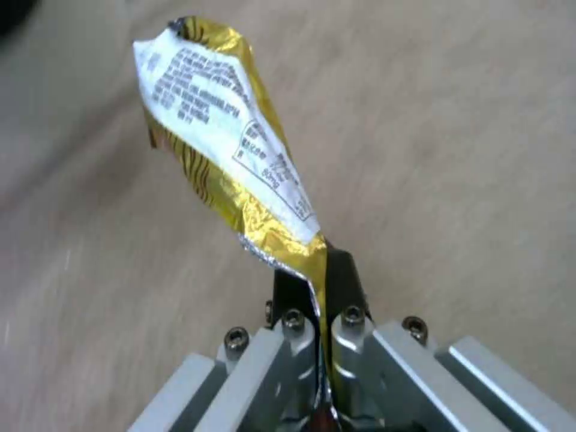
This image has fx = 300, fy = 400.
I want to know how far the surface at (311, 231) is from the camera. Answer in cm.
Somewhere near 11.0 cm.
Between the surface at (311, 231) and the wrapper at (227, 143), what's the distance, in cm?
My estimate is 4.0 cm.
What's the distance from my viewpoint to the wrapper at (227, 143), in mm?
Maybe 112 mm.
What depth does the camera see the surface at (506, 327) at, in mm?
Roughly 246 mm.
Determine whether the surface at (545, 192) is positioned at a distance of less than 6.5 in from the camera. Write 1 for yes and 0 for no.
0
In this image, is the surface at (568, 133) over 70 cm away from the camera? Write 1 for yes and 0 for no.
0
